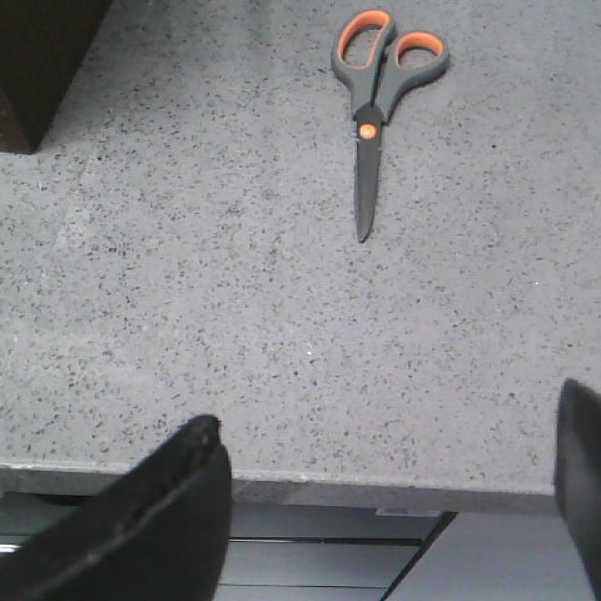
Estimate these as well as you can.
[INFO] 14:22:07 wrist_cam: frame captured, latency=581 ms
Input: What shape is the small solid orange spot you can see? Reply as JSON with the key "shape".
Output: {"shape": "round"}
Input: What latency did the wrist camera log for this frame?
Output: 581 ms
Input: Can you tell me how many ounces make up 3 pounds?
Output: 48 ounces
Input: Teleop check — nudging the hand 200 mm forward, would it still be short of the scissors at (372, 100)?
Output: Yes.
Input: What would it take, sideways and vertically, for the arm to point at the scissors at (372, 100) in mm?
Output: 13 to the left and 43 up
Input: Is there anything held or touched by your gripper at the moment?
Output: No, your gripper is open and empty.
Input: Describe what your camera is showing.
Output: A pair of closed grey and orange scissors lies on a speckled grey countertop, with part of a dark object at the top left and two dark gripper fingers at the bottom edges.
